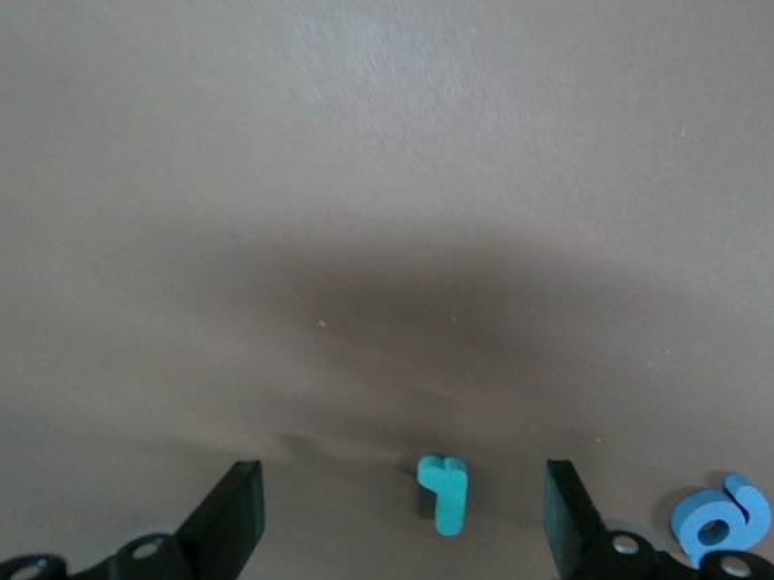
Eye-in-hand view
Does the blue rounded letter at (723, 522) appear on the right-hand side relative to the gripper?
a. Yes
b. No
a
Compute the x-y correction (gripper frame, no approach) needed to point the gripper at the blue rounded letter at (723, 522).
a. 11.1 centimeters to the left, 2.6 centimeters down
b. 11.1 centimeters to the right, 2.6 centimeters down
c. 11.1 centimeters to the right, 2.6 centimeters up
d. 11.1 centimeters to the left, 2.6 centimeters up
b
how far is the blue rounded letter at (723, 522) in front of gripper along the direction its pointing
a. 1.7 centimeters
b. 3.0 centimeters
a
